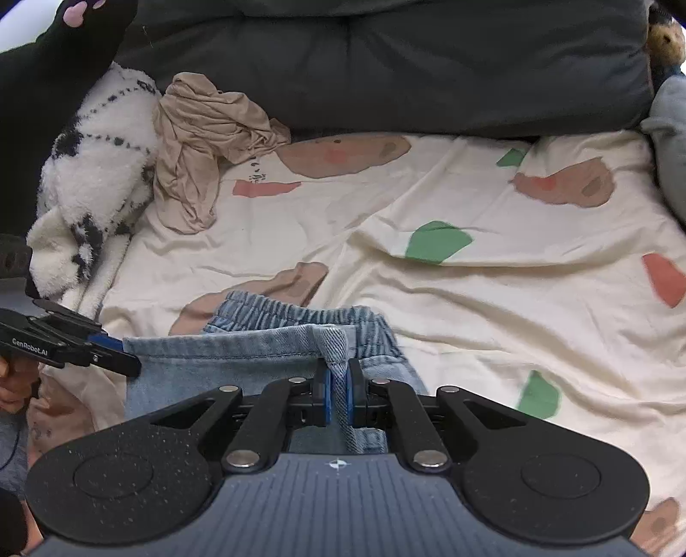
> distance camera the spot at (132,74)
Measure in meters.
0.361 meters.
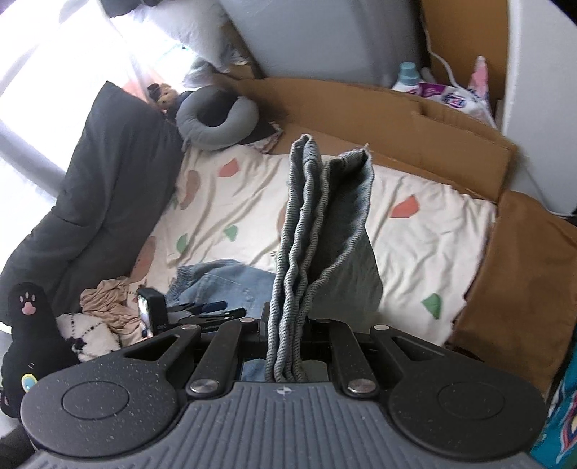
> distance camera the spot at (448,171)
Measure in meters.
0.540 meters.
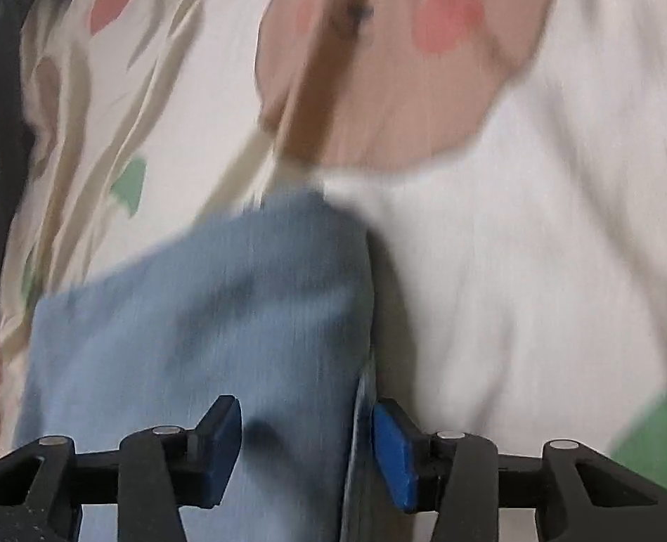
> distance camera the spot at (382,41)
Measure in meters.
0.227 meters.
